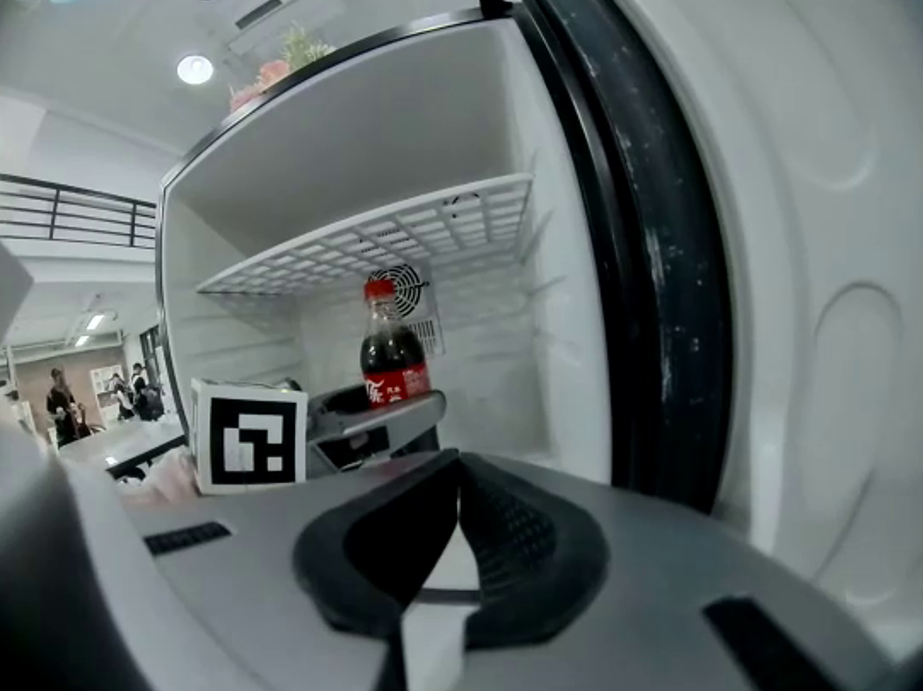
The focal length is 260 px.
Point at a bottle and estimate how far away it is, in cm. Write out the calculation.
Position in the image: (393, 354)
Edges: (362, 346), (416, 336)
Apparent size = sqrt((416 - 362)^2 + (346 - 336)^2) = 55 px
True size: about 5.1 cm
Distance = focal length * true size / apparent size = 260 * 5.1 / 55 = 24.1 cm
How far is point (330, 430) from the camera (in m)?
0.16
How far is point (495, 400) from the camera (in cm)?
35.1
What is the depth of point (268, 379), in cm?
30.3
